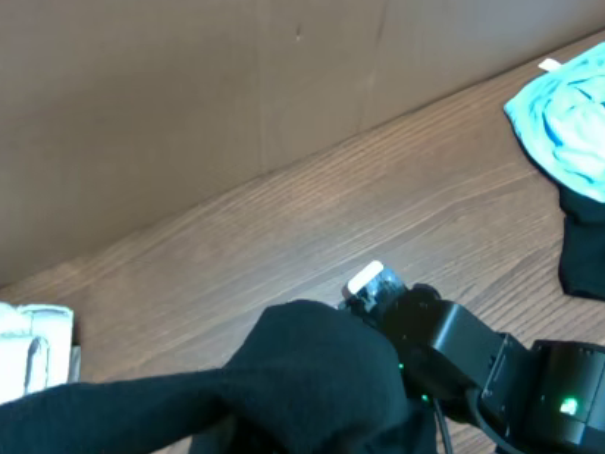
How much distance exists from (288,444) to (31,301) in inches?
23.44

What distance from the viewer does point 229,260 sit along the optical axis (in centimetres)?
58.7

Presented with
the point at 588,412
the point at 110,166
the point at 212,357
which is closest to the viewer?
the point at 588,412

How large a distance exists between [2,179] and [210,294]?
0.248m

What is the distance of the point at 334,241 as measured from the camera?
59.6 cm

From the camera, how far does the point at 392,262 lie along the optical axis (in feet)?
1.907

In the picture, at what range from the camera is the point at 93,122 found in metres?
0.419

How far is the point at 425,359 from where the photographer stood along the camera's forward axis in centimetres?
31.2

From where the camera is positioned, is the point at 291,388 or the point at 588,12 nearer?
the point at 291,388

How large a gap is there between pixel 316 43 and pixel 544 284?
37.8 cm

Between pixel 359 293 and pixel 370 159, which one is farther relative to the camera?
pixel 370 159

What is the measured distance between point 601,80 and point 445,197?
0.301 m

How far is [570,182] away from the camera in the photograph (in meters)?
0.613

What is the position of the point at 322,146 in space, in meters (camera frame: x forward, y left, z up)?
(0.648, -0.026, 0.108)

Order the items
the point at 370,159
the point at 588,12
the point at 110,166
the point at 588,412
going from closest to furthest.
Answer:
the point at 588,412
the point at 110,166
the point at 370,159
the point at 588,12

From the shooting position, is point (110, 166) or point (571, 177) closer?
point (110, 166)

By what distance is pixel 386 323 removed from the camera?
1.123 feet

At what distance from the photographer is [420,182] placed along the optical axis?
0.634 m

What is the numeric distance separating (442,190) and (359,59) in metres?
0.207

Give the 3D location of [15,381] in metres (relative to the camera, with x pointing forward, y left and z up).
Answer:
(0.444, 0.275, -0.148)

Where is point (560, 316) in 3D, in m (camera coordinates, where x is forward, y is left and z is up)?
(0.544, -0.294, -0.103)

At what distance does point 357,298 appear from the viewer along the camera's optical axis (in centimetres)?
41.1

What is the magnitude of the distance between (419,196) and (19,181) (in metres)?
0.454
